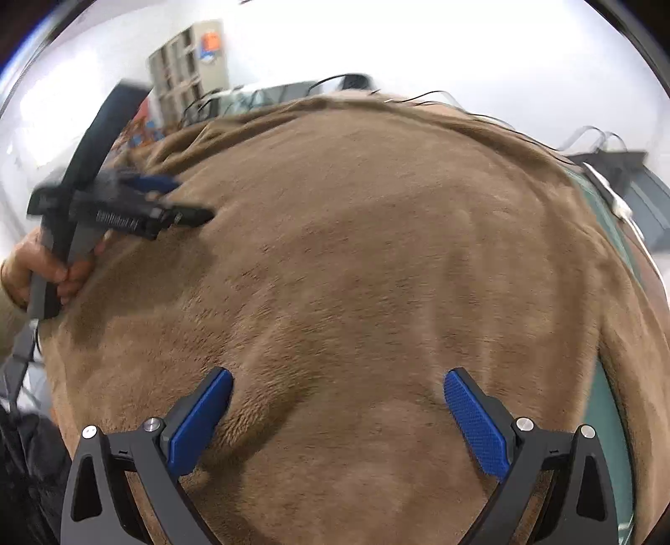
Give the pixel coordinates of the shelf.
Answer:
[188, 67]

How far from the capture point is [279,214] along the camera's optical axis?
0.609 feet

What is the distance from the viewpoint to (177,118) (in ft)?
8.67

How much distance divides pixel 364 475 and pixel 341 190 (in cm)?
20.0

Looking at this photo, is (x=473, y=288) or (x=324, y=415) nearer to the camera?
(x=324, y=415)

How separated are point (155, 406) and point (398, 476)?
0.396 ft

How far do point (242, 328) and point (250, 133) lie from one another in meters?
0.32

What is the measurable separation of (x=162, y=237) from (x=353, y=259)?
0.549ft

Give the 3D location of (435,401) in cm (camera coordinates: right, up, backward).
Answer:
(4.4, -4.8, -10.4)

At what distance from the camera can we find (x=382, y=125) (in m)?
0.33

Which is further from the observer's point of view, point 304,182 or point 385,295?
point 304,182

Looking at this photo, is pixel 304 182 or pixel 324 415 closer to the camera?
pixel 324 415

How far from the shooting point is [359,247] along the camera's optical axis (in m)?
0.16

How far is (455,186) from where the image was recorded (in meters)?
0.21

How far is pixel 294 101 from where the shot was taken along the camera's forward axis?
0.37 metres

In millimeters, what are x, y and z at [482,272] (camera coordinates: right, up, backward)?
(93, 15, -149)

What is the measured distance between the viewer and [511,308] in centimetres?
13.2

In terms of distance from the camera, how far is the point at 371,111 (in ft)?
1.22
